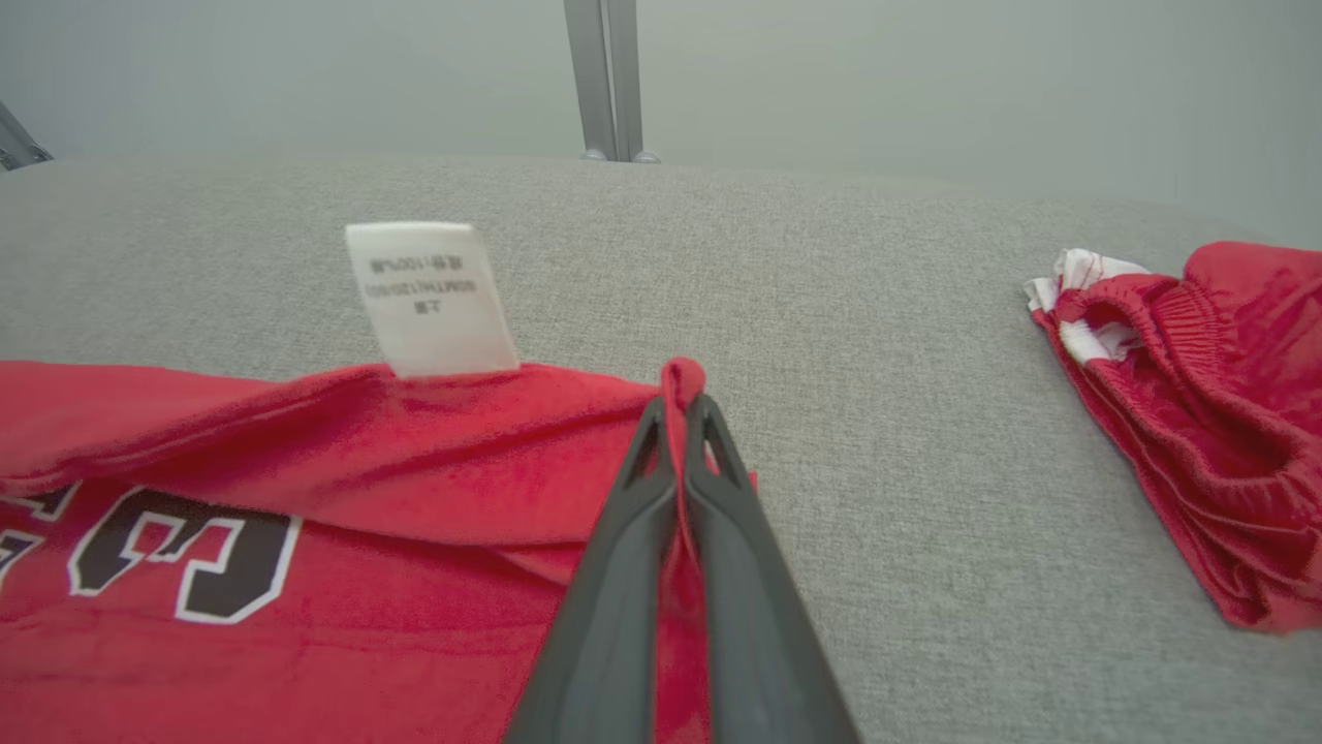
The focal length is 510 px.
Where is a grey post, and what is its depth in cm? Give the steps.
Position in the image: (608, 76)
Edge pixels: (575, 85), (640, 77)
Span in pixels = sqrt((640 - 575)^2 + (85 - 77)^2) = 65 px
Physical span ≈ 7.8 cm
Depth = focal length * physical span / span in pixels = 510 * 7.8 / 65 = 61.2 cm
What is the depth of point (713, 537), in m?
0.07
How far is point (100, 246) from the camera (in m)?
0.28
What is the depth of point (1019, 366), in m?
0.21
